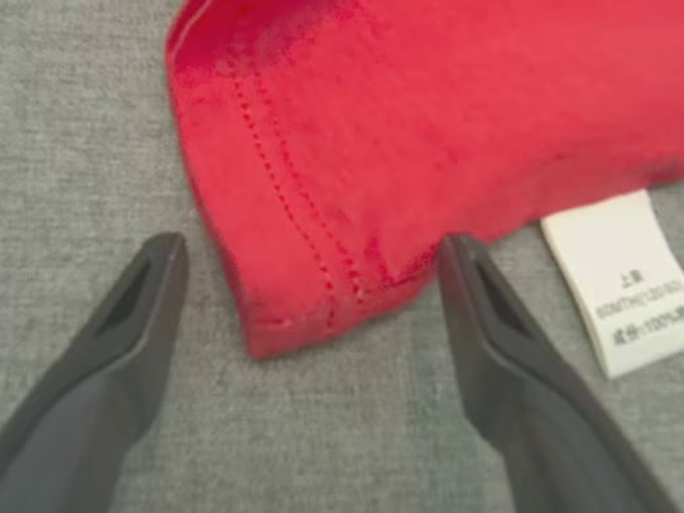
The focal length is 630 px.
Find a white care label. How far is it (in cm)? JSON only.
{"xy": [628, 283], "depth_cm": 11.8}
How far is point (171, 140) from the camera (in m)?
0.114
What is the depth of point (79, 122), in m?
0.112
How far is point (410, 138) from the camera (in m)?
0.122
